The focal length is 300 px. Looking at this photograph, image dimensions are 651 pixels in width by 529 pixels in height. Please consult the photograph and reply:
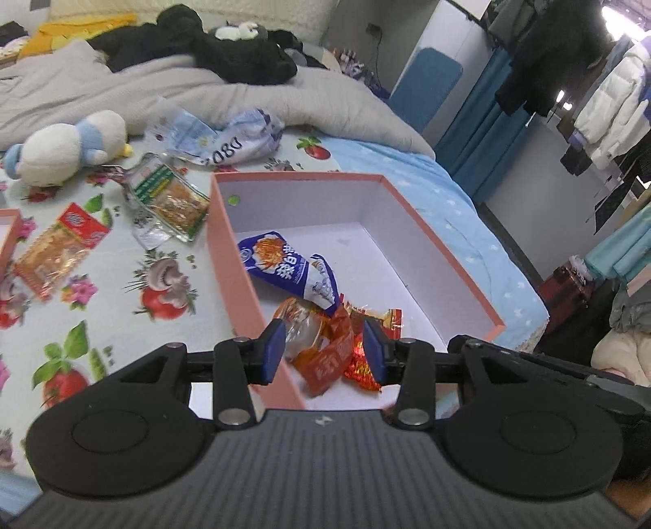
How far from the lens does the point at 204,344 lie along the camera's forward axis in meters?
0.342

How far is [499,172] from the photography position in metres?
2.035

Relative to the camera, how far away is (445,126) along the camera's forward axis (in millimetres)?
2245

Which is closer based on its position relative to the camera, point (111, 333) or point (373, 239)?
point (111, 333)

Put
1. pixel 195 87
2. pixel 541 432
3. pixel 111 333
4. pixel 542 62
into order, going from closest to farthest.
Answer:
pixel 541 432, pixel 111 333, pixel 195 87, pixel 542 62

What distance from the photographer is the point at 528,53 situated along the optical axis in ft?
2.835

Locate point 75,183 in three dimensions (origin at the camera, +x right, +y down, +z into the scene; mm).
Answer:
(-463, -133, 413)

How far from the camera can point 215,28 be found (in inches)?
45.68

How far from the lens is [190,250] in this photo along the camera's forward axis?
433mm

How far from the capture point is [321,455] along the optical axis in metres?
0.048

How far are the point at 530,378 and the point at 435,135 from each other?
2611 mm

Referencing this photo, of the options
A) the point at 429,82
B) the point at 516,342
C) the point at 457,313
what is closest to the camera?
the point at 457,313

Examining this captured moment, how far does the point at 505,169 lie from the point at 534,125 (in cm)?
45.5

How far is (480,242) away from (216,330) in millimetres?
702

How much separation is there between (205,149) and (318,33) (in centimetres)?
167.9

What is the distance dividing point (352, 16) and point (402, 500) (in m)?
2.315

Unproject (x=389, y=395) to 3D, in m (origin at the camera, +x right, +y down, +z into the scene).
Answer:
(0.088, 0.190, 0.375)

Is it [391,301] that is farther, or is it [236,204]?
[391,301]

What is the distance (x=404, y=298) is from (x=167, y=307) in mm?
375

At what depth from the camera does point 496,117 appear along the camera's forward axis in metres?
1.862

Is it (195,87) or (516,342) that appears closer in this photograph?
(516,342)

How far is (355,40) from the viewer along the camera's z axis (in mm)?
1782

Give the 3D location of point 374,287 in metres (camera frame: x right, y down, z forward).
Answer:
(0.084, 0.055, 0.507)
